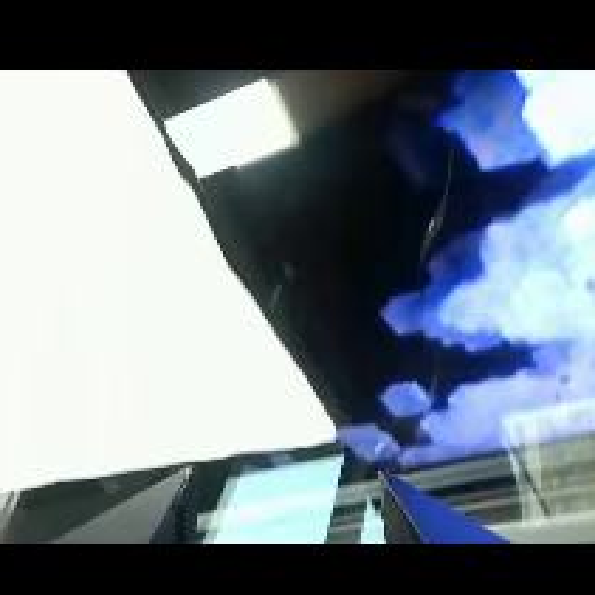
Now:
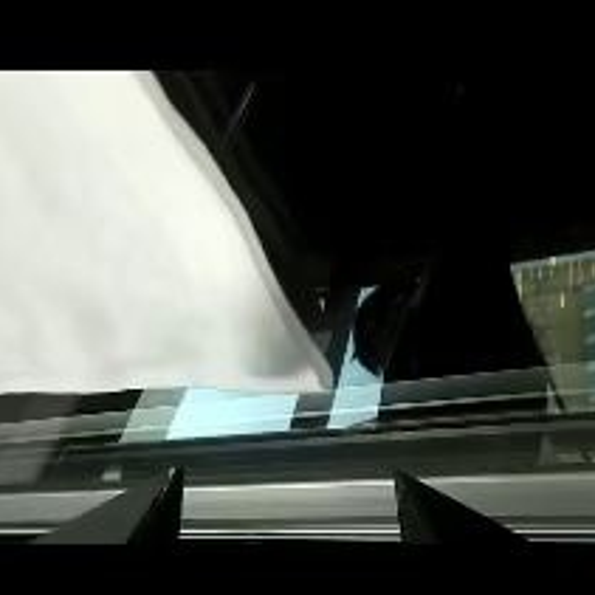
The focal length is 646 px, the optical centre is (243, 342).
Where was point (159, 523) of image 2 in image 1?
on the gripper
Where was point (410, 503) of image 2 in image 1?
on the gripper
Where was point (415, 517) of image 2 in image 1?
on the gripper
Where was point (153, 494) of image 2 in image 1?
on the gripper
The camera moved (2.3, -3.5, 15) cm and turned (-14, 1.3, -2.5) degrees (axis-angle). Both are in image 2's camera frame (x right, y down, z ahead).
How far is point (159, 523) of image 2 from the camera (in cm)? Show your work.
In image 1: it moves with the camera, so can't triangulate
Estimated depth ~ 17.0 cm
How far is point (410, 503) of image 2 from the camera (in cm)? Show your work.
In image 1: it moves with the camera, so can't triangulate
Estimated depth ~ 17.4 cm
